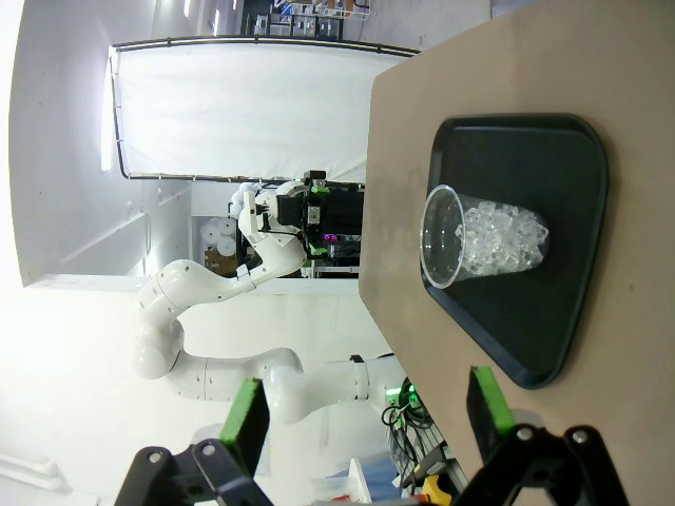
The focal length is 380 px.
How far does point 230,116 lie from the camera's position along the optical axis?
215.4 cm

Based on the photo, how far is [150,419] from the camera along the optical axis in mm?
1887

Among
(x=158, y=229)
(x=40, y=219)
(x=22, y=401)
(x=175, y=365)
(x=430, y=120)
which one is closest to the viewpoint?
(x=430, y=120)

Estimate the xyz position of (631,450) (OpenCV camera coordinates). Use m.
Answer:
(0.228, 0.143, 0.204)

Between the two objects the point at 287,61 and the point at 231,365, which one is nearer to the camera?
the point at 231,365

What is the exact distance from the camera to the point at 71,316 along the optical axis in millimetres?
1693

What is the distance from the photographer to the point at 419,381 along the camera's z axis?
62.9 cm

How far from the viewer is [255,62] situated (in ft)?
6.817

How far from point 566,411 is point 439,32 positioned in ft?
8.481

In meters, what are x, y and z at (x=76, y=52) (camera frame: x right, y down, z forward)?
(-2.012, -1.646, 2.082)

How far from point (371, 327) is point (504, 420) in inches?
74.33

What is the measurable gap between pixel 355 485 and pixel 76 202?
278.1cm

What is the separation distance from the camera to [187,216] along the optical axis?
18.121 feet

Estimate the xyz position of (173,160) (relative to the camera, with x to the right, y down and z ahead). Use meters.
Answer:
(-1.044, -0.668, 2.197)

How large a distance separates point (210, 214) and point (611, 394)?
5830 millimetres

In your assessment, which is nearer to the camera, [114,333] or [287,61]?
[114,333]

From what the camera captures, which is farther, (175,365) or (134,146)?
(134,146)

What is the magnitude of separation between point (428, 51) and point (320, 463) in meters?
2.370

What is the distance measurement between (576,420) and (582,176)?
21.6 cm

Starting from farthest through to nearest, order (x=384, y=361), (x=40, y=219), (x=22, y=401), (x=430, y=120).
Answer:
(x=40, y=219), (x=22, y=401), (x=384, y=361), (x=430, y=120)

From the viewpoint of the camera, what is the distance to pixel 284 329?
74.30 inches

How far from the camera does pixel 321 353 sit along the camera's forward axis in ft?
6.368

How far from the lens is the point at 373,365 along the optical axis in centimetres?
91.9
